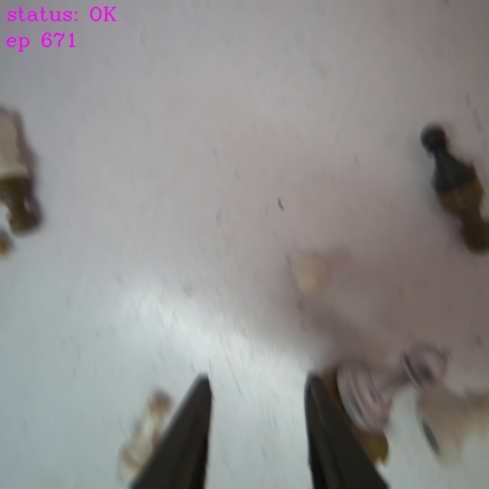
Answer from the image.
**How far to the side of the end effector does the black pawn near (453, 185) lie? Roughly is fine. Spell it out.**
Right seventy-five millimetres.

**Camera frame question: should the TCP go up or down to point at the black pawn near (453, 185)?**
Up.

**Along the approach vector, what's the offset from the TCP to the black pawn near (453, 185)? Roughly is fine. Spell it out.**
Forty-nine millimetres.

